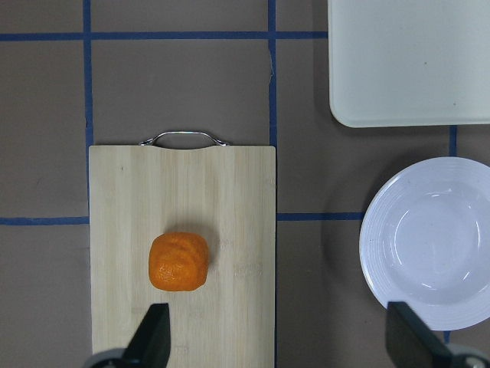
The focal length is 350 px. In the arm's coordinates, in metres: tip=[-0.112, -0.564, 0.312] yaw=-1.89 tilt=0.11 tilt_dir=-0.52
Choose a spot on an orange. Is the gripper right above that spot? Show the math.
Orange: pixel (179, 254)
Where the gripper would land: (253, 226)
Gap right in the image ≈ -0.086 m
Gap up in the image ≈ -0.022 m
Image right, in the arm's axes = (cos(yaw), sin(yaw)) = (cos(-1.89), sin(-1.89)) = (-0.314, -0.949)
Image up, in the arm's axes = (-sin(yaw), cos(yaw)) = (0.949, -0.314)
Move = gap right × image right + gap up × image up = -0.086 × (-0.314, -0.949) + (-0.022) × (0.949, -0.314) = (0.006, 0.089) m
New position = tip + move = (-0.112, -0.564) + (0.006, 0.089) = (-0.106, -0.475) m
Distance to move = √(0.006² + 0.089²) = 0.089 m
Lined up (within 0.02 m)? 0.089 ≥ 0.02, so no
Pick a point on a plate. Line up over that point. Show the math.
Plate: pixel (424, 241)
Where the gripper would land: (253, 226)
Gap right in the image ≈ 0.228 m
Gap up in the image ≈ -0.025 m
Image right, in the arm's axes = (cos(yaw), sin(yaw)) = (cos(-1.89), sin(-1.89)) = (-0.314, -0.949)
Image up, in the arm's axes = (-sin(yaw), cos(yaw)) = (0.949, -0.314)
Move = gap right × image right + gap up × image up = 0.228 × (-0.314, -0.949) + (-0.025) × (0.949, -0.314) = (-0.095, -0.209) m
New position = tip + move = (-0.112, -0.564) + (-0.095, -0.209) = (-0.207, -0.773) m
Distance to move = √((-0.095)² + (-0.209)²) = 0.230 m
Lined up before moving (within 0.02 m)? 0.230 ≥ 0.02, so no
